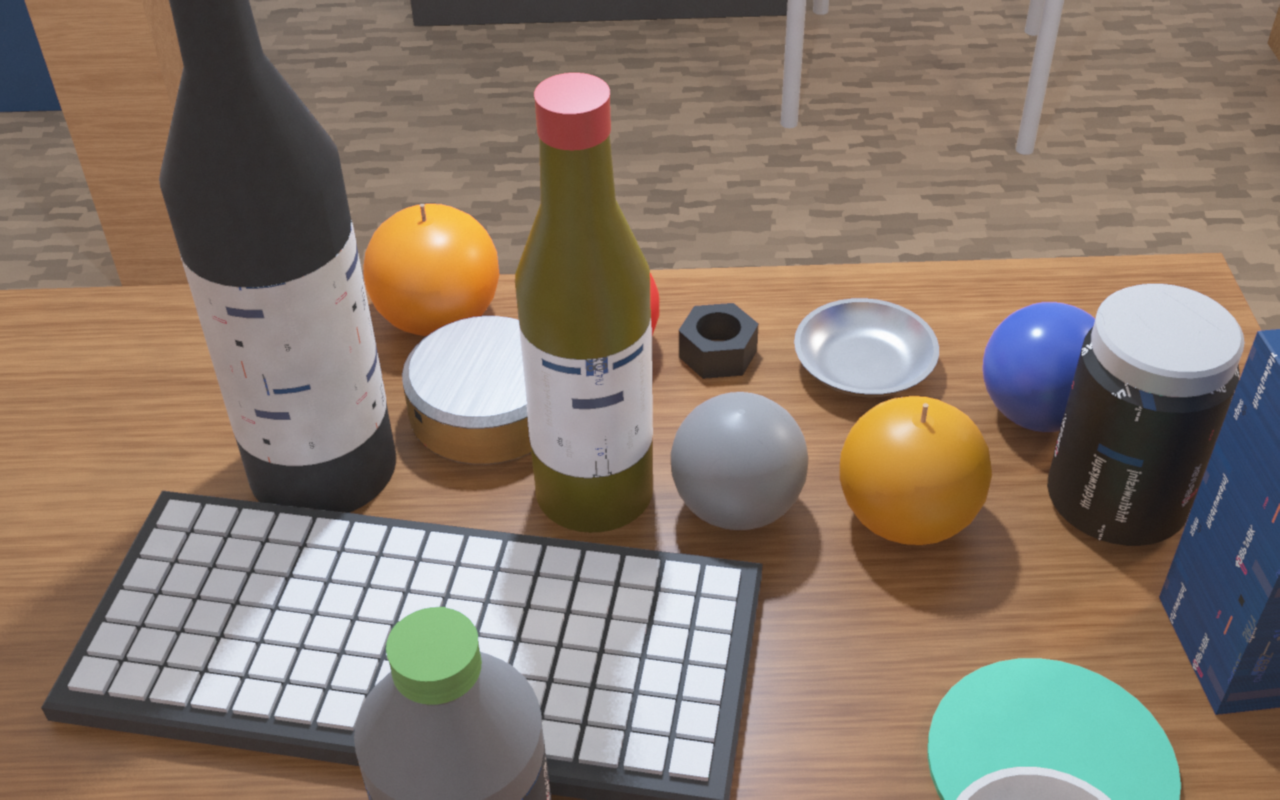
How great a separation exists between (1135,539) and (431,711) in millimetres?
374

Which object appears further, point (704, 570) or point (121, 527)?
point (121, 527)

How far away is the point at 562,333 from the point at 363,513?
16.9 centimetres

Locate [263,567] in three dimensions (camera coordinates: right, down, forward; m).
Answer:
(-0.177, 0.079, 0.677)

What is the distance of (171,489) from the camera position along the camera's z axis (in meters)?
0.74

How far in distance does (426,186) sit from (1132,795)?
1822 mm

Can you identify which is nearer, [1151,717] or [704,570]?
[1151,717]

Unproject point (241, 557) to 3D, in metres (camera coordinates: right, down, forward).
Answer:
(-0.188, 0.074, 0.682)

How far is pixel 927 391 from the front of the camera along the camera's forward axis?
78.0cm

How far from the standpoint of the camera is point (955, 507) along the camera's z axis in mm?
664

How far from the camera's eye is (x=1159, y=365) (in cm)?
62.3

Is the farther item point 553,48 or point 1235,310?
point 553,48

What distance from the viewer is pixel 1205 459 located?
0.66m

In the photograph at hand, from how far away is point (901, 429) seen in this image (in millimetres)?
668

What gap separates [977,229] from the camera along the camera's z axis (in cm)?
216.2

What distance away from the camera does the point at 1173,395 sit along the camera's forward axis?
2.057 feet

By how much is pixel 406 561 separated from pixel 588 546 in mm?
86

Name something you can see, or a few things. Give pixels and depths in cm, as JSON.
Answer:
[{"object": "jar", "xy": [1144, 413], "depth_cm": 63.5}]
